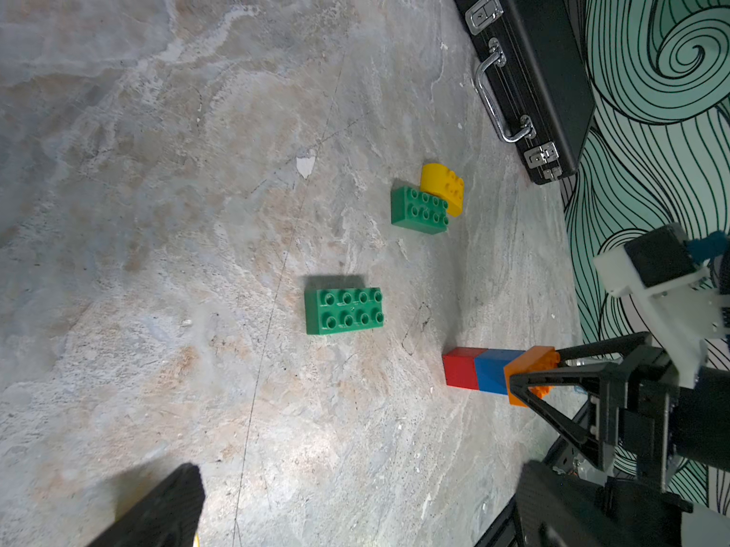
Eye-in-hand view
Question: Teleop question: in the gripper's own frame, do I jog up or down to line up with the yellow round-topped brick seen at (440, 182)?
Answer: up

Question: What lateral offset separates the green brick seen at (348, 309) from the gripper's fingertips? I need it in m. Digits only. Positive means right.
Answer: -0.009

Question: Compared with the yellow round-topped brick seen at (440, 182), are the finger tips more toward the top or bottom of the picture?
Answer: Bottom.

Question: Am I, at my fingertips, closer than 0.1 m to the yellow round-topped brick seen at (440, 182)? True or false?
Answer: False.

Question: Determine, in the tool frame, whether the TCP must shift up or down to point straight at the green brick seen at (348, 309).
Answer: down

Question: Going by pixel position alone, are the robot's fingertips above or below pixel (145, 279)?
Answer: Below.

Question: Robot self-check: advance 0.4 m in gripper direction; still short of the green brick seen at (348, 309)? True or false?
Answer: False.

